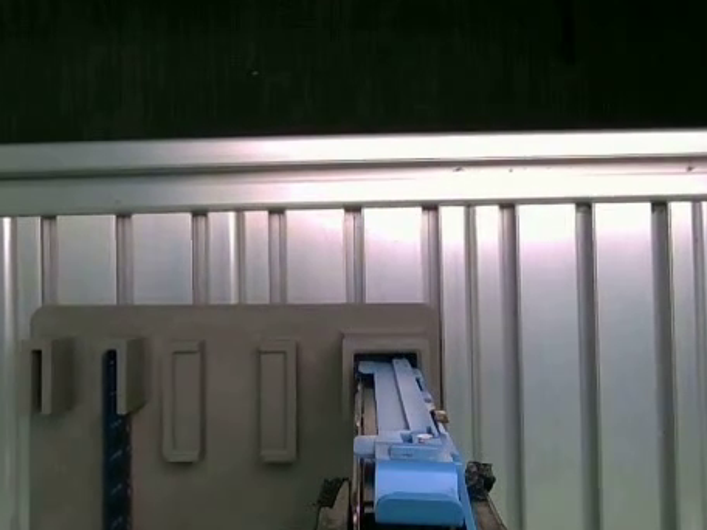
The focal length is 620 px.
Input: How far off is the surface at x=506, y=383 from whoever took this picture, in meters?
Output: 0.315 meters.
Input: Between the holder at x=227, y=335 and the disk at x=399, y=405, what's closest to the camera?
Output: The disk.
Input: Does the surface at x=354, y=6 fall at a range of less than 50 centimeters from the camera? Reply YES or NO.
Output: NO.
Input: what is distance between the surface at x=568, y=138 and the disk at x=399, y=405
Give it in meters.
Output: 0.182 meters.
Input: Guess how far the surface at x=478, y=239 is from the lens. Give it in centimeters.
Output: 31.5 centimeters.
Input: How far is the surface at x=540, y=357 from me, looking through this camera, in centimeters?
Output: 31.4 centimeters.
